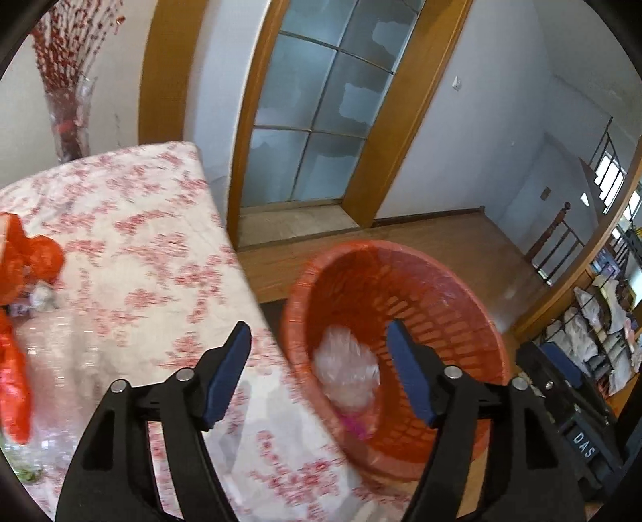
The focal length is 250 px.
How far is the point at [480, 298] located from the point at [477, 369]? Report lengths in centimeters. Reply in plain English.

The estimated distance from the point at [477, 369] to the point at [480, 298] is 174 centimeters.

How far is the point at [219, 113] located from the point at [413, 118]? Report lengths in centimeters. Reply in plain English.

The estimated distance from the point at [413, 118] to the point at [219, 113] is 107 centimeters.

How far is the point at [279, 94] located from the point at [411, 62]? Report lengths in centimeters. Reply in plain English.

The estimated distance from the point at [411, 62] to the point at [279, 94] is 84 centimeters.

Is the camera more than 20 centimeters away from the point at [234, 341]? Write 1 for yes and 0 for no.

0

What is the distance between the camera and the point at [279, 94]? Report lengths in centimeters. Reply in plain English.

In camera coordinates, the point at [279, 94] has a depth of 101 centimeters.

depth from camera for the point at [477, 369]
Report lengths in centimeters. Reply in plain English.

In camera coordinates, the point at [477, 369] has a depth of 26 centimeters.

Give me the depth of the point at [411, 62]. Report lengths in centimeters. Reply in plain English.

Along the camera's viewing axis, the point at [411, 62] is 105 centimeters out.

